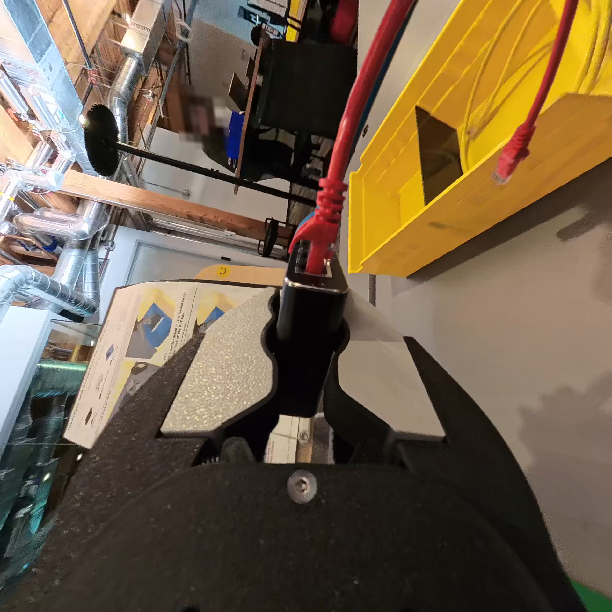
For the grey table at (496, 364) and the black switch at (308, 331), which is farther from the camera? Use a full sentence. When the grey table at (496, 364) and the black switch at (308, 331) are compared by camera distance, the farther is the grey table.
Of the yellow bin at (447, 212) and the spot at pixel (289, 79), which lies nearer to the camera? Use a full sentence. Checking the yellow bin at (447, 212) against the spot at pixel (289, 79), the one with less depth is the yellow bin at (447, 212).
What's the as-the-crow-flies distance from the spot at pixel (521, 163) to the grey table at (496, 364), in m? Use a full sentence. Between the spot at pixel (521, 163) and the grey table at (496, 364), the distance is 0.190 metres.
